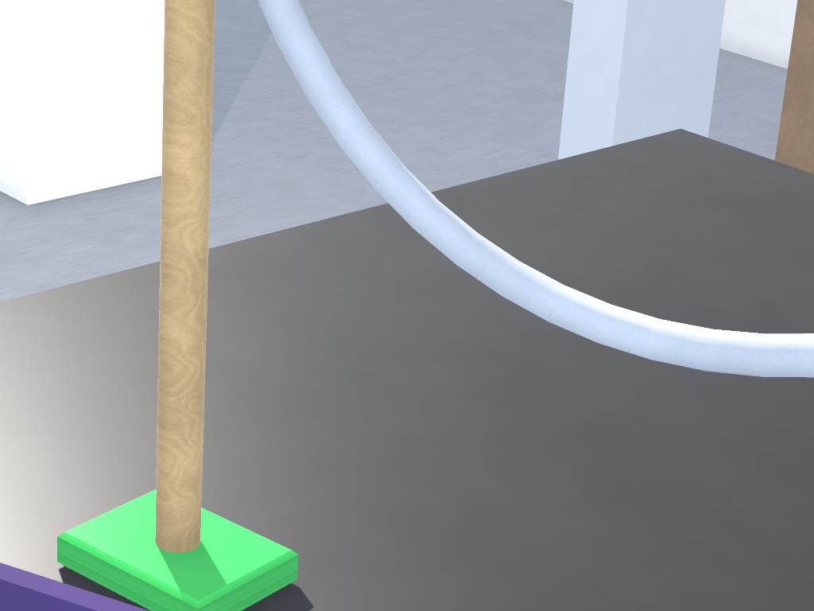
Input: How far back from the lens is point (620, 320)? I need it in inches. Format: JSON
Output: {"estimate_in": 23.7}
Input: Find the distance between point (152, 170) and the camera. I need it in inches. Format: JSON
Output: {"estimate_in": 125.4}
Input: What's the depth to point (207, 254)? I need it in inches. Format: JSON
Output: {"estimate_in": 28.3}
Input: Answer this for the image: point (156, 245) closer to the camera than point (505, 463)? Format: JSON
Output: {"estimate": false}
